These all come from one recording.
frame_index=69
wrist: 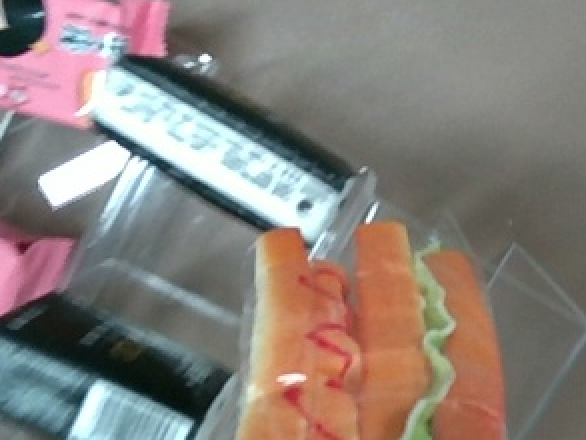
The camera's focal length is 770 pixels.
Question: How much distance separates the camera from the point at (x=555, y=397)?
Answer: 36.7 cm

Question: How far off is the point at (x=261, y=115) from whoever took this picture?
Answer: 23.7 cm

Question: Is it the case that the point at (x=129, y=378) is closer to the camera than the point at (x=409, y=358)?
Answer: nope

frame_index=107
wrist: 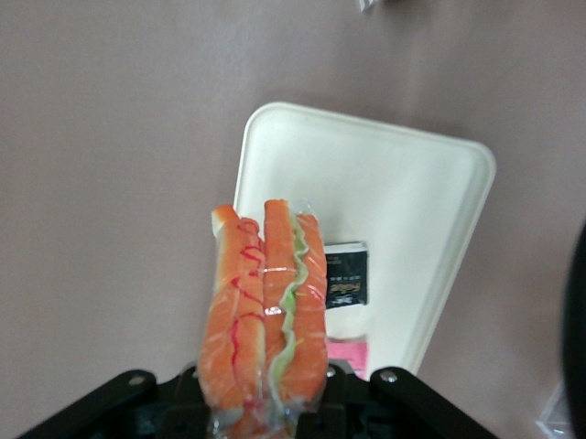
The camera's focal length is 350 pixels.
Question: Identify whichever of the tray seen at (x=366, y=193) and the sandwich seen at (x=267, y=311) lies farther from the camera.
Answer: the tray

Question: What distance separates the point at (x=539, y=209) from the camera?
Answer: 39.8 cm

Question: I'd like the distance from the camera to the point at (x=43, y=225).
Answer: 37.1 cm

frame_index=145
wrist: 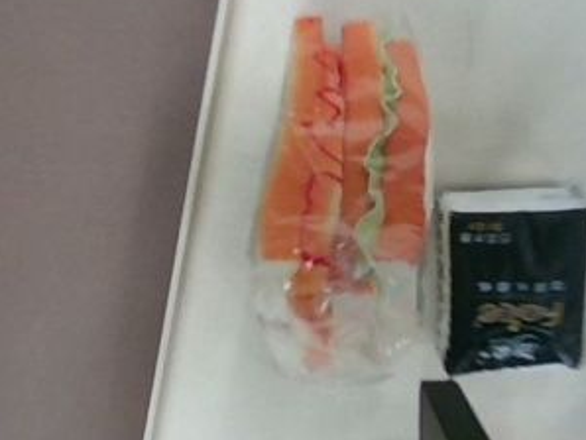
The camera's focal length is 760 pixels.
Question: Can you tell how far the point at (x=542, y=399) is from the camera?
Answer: 34.4 cm

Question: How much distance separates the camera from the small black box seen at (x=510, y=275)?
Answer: 28.6 cm

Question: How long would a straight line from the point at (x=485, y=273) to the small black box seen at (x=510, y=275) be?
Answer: 0.9 cm

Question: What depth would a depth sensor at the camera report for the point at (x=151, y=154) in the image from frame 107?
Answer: 35.2 cm

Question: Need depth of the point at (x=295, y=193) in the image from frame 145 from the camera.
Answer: 23.1 cm

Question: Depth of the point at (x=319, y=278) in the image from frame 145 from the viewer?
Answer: 22.8 cm

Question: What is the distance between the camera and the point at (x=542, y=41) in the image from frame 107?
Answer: 33.7 cm

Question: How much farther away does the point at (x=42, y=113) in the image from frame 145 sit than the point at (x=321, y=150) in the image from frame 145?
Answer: 5.9 cm

